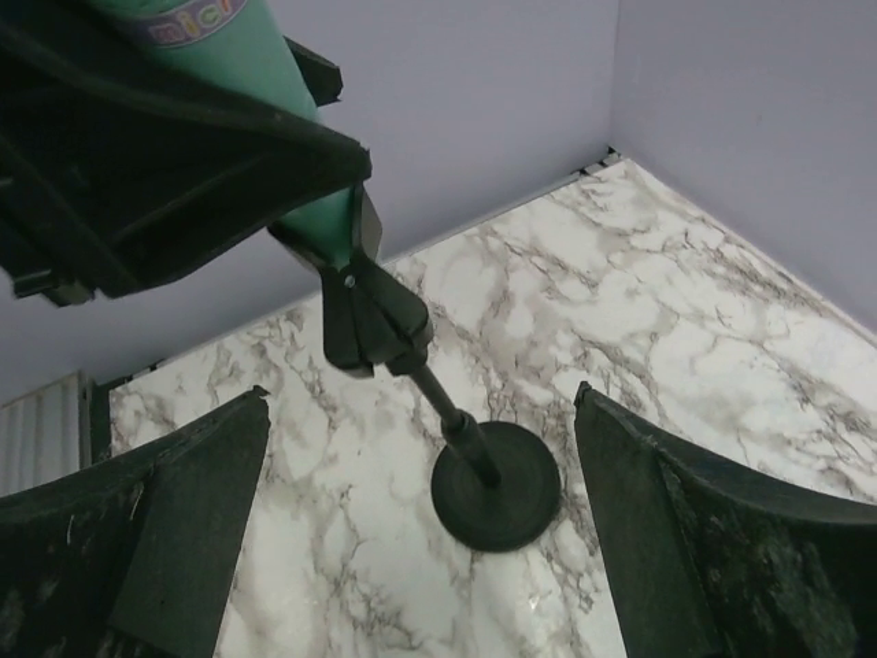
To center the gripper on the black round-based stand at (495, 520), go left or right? Right.
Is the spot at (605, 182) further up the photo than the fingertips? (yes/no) Yes.
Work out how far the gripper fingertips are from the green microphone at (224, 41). 4.0 inches.
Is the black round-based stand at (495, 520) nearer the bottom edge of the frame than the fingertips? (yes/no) Yes.
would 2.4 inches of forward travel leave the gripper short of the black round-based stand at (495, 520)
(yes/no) Yes.
